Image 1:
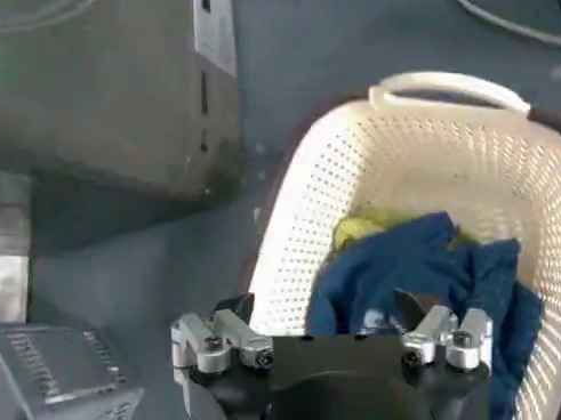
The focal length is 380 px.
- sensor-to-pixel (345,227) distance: 51.7 centimetres
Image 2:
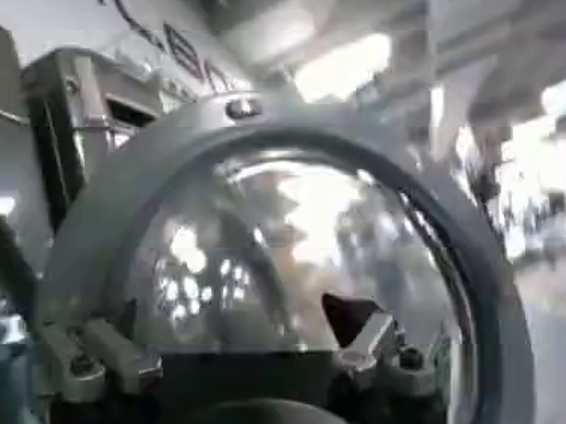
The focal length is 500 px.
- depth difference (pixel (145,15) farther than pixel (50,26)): 135.0 centimetres
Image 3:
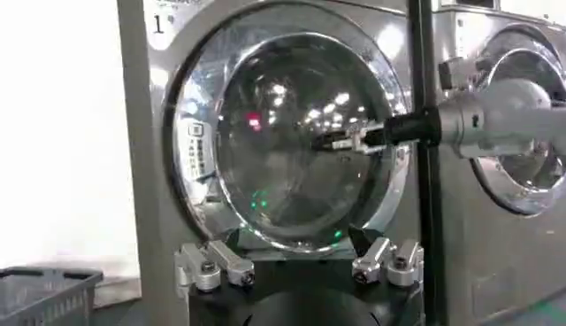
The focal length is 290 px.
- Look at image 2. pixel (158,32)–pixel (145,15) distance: 17.3 centimetres
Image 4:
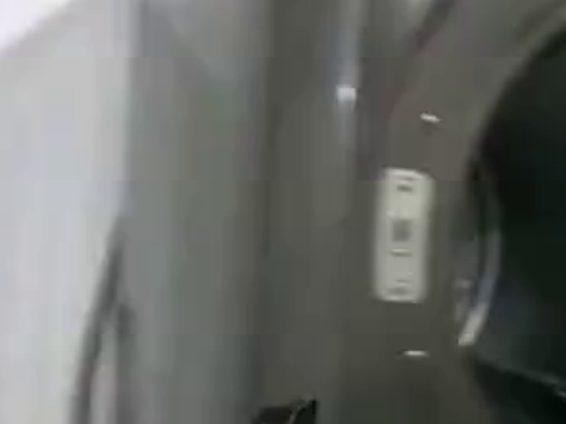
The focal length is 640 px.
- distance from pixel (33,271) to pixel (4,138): 17.9 centimetres
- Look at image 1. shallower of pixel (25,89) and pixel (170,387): pixel (25,89)
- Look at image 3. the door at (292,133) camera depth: 62.8 centimetres
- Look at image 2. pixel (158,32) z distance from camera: 379.1 centimetres
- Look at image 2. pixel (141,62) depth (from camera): 326.5 centimetres
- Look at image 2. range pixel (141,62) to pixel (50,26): 98.6 centimetres
